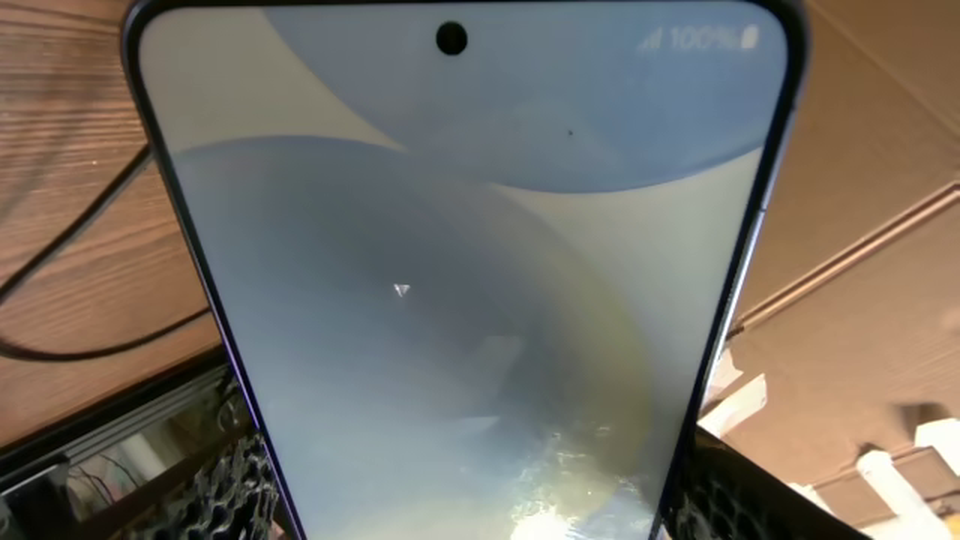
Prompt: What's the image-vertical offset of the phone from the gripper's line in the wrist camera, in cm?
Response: up by 5.6

